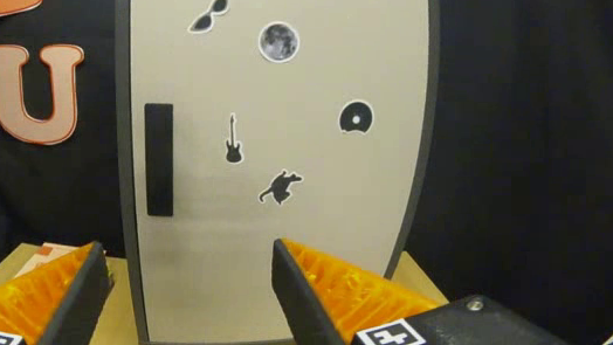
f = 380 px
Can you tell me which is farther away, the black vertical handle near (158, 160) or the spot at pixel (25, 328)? The black vertical handle near (158, 160)
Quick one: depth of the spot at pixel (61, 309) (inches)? 3.6 inches
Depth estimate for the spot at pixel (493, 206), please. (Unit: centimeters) 92.8 centimeters
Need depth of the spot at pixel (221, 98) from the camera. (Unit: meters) 0.278 meters
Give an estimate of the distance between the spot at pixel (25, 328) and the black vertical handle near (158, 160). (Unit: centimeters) 22.0 centimeters
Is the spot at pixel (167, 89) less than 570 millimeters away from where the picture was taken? Yep
